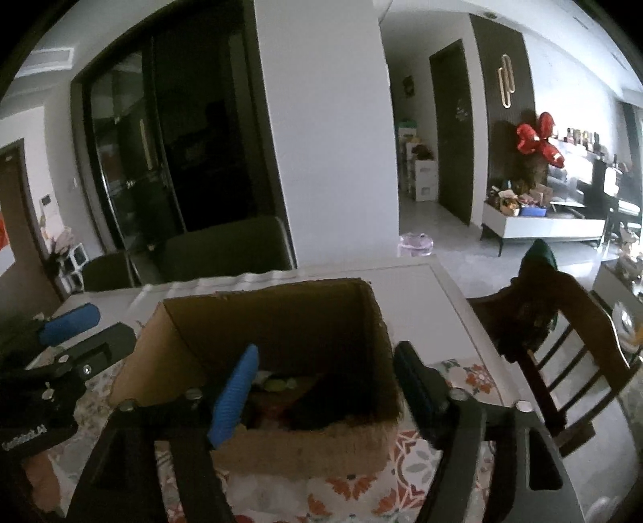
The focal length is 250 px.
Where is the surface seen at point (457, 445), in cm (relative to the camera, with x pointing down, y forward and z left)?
(4.5, 4.8, -3.5)

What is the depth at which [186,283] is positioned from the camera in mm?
581

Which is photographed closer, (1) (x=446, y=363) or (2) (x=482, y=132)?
(1) (x=446, y=363)

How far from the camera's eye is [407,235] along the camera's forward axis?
1.732 m

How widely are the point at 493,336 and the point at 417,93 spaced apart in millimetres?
3765

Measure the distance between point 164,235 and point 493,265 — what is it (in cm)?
253.3

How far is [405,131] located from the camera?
3239mm

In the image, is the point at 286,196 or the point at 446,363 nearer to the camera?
the point at 446,363

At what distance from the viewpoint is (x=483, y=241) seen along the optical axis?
2068mm

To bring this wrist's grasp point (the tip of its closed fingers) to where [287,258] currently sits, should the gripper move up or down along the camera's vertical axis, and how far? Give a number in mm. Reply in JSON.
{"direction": "up", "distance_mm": 81}

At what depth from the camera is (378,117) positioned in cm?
100.6

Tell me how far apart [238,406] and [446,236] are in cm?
254.7

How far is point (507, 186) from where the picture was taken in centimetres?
170.9

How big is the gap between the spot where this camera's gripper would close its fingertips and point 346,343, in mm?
152

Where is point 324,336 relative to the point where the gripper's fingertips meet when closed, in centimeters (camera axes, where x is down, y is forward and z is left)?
(2.9, 13.9, 0.2)

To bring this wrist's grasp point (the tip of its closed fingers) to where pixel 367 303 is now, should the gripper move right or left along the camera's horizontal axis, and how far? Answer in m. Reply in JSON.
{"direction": "right", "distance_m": 0.037}

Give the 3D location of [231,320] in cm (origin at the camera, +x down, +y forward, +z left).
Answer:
(4.8, 25.4, 10.2)

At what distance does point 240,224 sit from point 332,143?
0.754 m

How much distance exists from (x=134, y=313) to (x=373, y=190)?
1167 mm

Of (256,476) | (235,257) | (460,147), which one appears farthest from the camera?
(460,147)

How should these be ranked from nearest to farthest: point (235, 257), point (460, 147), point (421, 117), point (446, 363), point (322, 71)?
1. point (446, 363)
2. point (235, 257)
3. point (322, 71)
4. point (460, 147)
5. point (421, 117)

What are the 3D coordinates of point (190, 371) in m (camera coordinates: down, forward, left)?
(0.121, 0.268, 0.174)

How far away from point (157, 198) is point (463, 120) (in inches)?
114.45

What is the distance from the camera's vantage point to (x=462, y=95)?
1.786m

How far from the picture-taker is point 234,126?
1.178 meters

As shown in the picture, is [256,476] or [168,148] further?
[168,148]

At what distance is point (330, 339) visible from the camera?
270 mm
